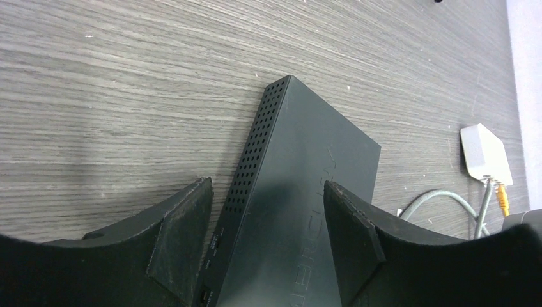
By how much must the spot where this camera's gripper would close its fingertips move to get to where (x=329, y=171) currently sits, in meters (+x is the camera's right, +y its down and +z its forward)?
(0.040, -0.007, 0.027)

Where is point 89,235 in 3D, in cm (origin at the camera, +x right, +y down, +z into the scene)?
(-5.1, 2.2, 7.7)

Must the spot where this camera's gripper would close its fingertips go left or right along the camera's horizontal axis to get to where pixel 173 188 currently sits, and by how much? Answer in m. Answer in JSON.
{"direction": "left", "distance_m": 0.048}

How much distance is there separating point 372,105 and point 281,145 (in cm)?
14.2

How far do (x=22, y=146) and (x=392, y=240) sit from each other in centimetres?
13.7

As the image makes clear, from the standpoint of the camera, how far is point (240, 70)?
0.570 ft

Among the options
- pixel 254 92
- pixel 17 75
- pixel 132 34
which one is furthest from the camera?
pixel 254 92

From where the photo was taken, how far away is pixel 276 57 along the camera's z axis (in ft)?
0.63

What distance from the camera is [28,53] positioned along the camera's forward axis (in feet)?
0.37

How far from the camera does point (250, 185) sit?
0.472 feet

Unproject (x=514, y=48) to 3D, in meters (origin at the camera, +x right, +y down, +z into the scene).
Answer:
(0.550, -0.240, 0.616)

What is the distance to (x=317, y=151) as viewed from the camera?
0.17m

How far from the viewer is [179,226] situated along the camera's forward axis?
100 millimetres

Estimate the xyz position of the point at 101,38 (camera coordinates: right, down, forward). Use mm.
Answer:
(-80, -55, 128)

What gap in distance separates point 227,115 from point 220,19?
0.196 feet

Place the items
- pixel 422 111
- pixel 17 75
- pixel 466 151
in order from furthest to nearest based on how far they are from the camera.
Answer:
pixel 466 151 > pixel 422 111 > pixel 17 75

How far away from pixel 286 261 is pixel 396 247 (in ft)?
0.31

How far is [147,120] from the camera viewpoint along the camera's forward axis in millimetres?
137

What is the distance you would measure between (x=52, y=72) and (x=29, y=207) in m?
0.06

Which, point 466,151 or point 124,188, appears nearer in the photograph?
point 124,188

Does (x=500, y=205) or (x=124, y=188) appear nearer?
(x=124, y=188)

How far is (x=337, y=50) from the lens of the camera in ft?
0.77

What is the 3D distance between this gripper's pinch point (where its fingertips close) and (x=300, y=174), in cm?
2.4

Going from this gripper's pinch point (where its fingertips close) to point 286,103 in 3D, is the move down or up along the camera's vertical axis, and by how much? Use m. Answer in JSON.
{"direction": "up", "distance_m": 0.048}

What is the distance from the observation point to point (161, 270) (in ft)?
0.27

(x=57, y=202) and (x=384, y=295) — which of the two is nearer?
(x=384, y=295)

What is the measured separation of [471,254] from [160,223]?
79 millimetres
